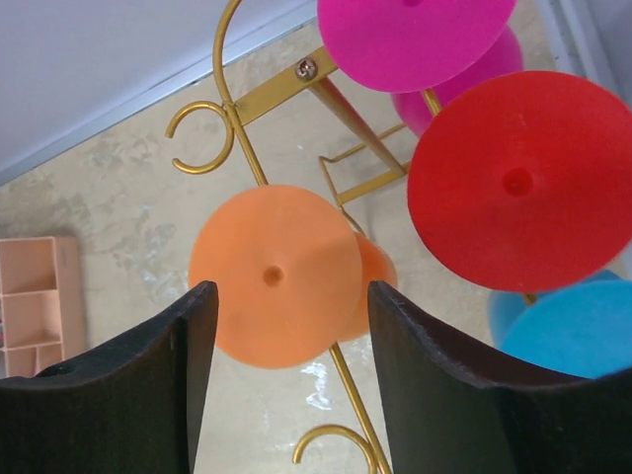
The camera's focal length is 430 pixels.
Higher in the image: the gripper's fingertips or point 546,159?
point 546,159
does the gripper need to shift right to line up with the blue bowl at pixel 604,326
yes
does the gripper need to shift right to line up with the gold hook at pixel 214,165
no
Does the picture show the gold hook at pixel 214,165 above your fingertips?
yes
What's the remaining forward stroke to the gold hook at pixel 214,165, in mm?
68 mm
